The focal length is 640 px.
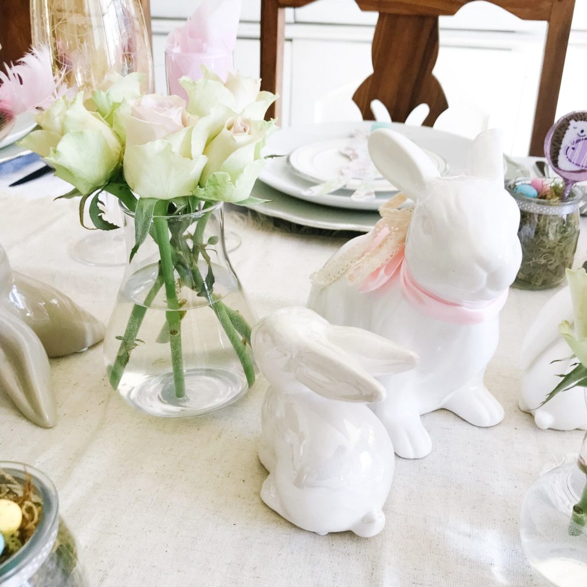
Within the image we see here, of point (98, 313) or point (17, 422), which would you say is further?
point (98, 313)

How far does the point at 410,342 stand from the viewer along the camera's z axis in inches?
19.0

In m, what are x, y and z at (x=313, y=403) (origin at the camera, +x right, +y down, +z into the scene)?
(0.01, 0.07, 0.43)

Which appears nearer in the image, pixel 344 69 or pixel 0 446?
pixel 0 446

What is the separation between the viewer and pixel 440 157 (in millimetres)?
910

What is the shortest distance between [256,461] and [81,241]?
0.47 meters

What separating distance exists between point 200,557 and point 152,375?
0.56 ft

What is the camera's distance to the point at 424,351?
49cm

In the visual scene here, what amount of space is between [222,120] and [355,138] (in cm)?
61

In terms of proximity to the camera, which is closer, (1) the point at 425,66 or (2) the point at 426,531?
(2) the point at 426,531

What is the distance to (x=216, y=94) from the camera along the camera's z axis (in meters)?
0.43

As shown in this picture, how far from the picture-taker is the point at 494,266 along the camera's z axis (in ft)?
1.35

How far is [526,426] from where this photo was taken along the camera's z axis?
544 mm

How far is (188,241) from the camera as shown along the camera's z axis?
0.49 meters

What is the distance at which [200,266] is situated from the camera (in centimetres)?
52

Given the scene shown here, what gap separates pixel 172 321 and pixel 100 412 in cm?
12

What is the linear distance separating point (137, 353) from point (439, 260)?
259mm

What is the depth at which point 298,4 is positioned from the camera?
1133 millimetres

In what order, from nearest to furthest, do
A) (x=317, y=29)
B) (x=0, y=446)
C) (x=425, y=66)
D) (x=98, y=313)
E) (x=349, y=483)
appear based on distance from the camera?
(x=349, y=483), (x=0, y=446), (x=98, y=313), (x=425, y=66), (x=317, y=29)

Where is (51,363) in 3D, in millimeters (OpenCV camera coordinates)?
(-236, 69, 624)

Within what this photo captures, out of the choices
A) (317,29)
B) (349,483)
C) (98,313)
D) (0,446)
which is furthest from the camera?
(317,29)

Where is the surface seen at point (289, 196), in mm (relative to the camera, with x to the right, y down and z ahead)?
(-5, -130, 862)

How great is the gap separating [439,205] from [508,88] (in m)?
1.72
